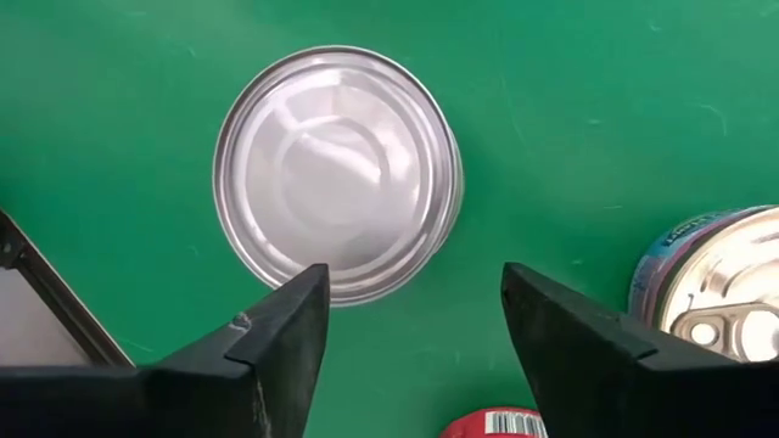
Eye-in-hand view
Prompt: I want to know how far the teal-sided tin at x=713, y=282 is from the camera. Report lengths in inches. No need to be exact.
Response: 5

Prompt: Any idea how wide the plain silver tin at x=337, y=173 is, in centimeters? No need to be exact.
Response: 8

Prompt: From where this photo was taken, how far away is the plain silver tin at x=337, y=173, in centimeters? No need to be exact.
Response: 13

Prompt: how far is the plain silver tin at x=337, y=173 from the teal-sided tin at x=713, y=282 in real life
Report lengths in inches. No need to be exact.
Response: 5

